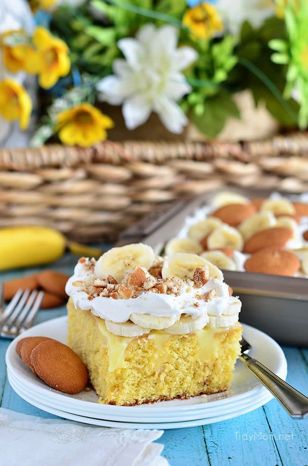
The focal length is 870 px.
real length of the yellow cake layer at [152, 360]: 97 mm
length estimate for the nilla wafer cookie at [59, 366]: 37 mm
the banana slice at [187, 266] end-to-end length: 35 mm
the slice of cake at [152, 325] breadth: 92 mm
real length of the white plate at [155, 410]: 153 mm
